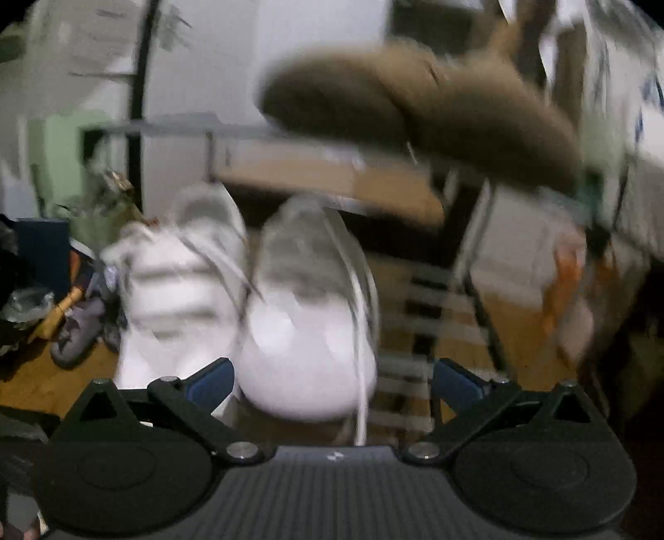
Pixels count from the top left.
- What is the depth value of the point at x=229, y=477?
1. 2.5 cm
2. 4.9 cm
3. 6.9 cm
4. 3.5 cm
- 2. 4.9 cm
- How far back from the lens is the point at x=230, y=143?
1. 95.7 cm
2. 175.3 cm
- 2. 175.3 cm
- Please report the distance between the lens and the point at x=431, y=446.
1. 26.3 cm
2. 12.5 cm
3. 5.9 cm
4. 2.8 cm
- 3. 5.9 cm
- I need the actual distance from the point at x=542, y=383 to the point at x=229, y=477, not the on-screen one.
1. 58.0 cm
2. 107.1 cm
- 2. 107.1 cm
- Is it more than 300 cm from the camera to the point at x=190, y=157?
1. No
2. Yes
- 1. No
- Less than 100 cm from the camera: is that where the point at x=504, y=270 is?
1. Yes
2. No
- 2. No
